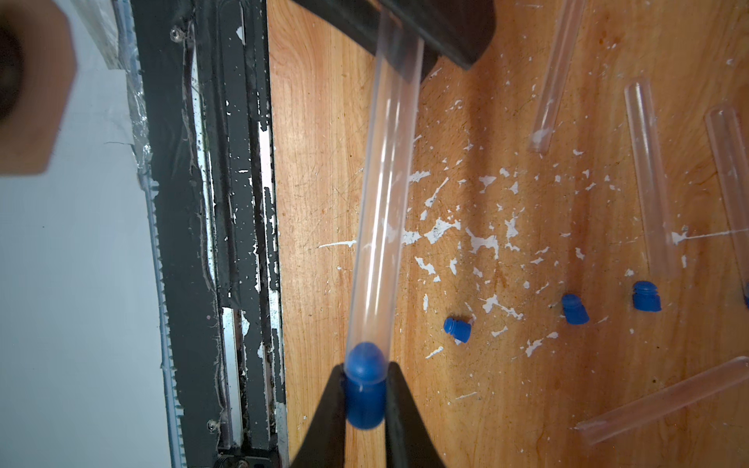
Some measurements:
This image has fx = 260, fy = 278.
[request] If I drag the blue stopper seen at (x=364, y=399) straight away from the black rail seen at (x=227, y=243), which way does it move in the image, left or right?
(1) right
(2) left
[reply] (1)
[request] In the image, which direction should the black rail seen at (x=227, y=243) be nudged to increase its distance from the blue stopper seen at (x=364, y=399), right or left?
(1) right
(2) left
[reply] (2)
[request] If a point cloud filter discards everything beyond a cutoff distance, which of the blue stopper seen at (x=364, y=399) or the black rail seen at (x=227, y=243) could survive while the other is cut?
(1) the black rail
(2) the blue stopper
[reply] (2)
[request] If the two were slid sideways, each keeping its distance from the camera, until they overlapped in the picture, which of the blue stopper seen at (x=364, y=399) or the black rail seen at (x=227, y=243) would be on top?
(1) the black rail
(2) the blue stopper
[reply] (2)
